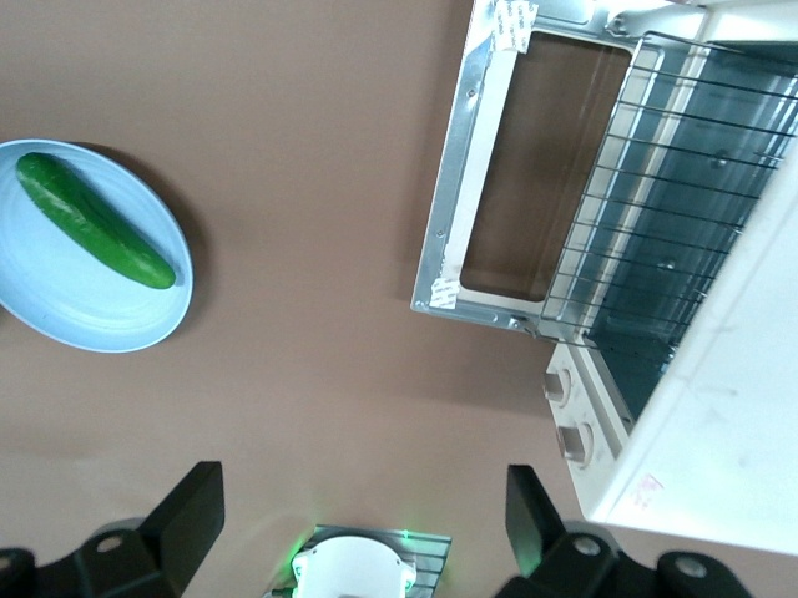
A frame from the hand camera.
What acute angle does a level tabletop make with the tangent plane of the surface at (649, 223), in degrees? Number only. 2
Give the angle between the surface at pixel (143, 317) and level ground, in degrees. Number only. 23
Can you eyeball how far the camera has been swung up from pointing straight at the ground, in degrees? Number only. 29
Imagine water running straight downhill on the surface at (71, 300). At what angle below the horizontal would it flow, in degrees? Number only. 8
